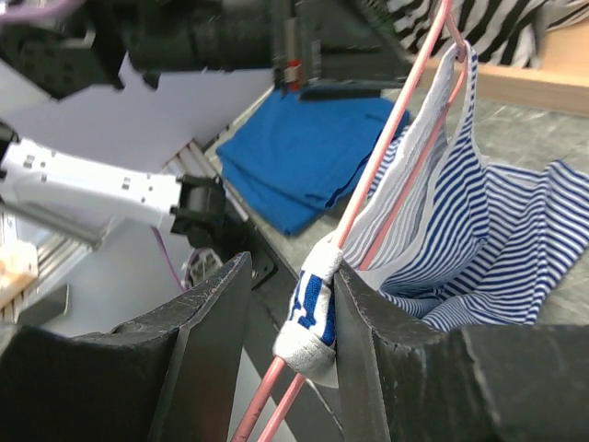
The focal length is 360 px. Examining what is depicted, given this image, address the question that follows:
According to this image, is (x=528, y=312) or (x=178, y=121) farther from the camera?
(x=178, y=121)

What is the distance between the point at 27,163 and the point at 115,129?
309mm

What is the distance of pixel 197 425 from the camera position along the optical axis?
7.9 cm

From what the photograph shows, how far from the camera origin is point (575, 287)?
38.4 centimetres

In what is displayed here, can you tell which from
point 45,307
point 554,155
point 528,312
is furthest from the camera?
point 45,307

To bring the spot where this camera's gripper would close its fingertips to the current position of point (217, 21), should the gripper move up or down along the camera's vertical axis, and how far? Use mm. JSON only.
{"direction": "up", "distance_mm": 156}

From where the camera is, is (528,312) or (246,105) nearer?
(528,312)

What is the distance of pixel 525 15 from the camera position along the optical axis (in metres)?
0.524

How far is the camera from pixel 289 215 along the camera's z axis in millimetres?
563

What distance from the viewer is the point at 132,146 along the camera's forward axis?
730mm

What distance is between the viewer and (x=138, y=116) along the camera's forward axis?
69.9 cm

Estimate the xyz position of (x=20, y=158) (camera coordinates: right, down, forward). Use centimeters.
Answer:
(-31.7, -6.8, 40.4)

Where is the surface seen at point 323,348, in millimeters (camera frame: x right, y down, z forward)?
(7, 43, 120)

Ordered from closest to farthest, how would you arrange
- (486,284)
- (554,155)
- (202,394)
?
(202,394)
(486,284)
(554,155)

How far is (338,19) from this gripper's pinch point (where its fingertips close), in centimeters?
17.0

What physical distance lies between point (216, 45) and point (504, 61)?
456 millimetres

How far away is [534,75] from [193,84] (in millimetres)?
578

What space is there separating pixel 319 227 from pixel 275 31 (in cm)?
34.6

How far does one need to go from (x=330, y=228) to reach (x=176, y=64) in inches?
13.24

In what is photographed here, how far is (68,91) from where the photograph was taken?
27.9 centimetres

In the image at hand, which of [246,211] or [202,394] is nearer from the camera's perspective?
[202,394]

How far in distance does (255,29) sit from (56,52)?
137mm

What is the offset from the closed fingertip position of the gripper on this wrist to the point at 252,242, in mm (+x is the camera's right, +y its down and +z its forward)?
(-74, 19, 436)

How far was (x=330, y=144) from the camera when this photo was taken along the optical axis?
579 mm

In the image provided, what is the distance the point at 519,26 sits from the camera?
0.525 meters

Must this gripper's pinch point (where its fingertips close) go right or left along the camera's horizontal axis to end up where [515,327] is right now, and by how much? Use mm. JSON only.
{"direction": "right", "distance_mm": 26}

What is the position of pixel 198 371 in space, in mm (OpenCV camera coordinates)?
(-22, 33, 77)
